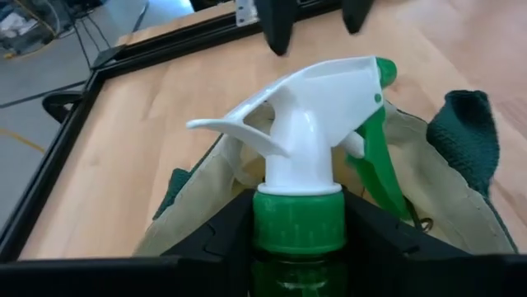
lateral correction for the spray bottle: right
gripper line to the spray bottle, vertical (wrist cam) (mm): up by 40
